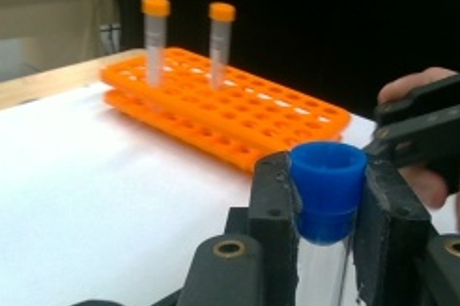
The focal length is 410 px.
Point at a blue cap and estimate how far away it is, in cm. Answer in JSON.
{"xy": [328, 189], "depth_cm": 9.8}
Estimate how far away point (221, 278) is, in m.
0.066
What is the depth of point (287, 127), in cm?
37.8
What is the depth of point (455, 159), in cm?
19.8
